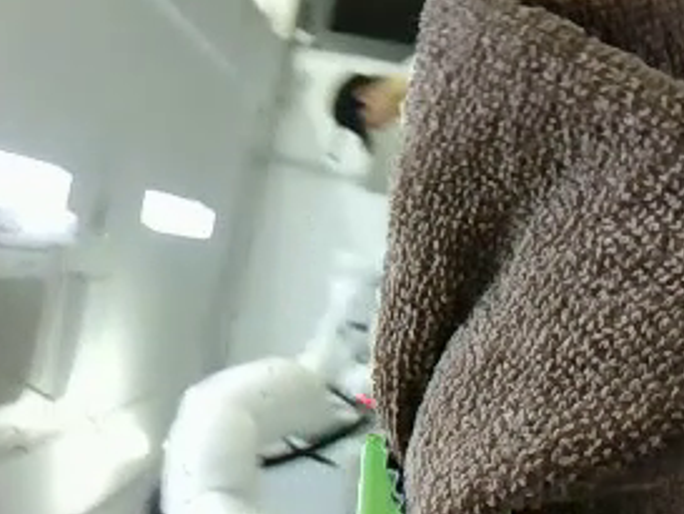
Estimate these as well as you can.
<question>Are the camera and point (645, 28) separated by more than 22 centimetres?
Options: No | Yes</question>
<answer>No</answer>
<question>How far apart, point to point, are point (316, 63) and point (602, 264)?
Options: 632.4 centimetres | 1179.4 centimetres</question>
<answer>632.4 centimetres</answer>
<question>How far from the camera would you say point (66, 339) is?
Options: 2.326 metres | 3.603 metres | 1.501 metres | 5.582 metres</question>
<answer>3.603 metres</answer>
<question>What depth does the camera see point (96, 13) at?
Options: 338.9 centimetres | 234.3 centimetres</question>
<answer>338.9 centimetres</answer>
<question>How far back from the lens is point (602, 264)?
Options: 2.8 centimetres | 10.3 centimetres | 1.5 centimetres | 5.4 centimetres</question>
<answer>10.3 centimetres</answer>
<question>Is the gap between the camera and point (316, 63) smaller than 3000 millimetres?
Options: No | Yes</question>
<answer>No</answer>
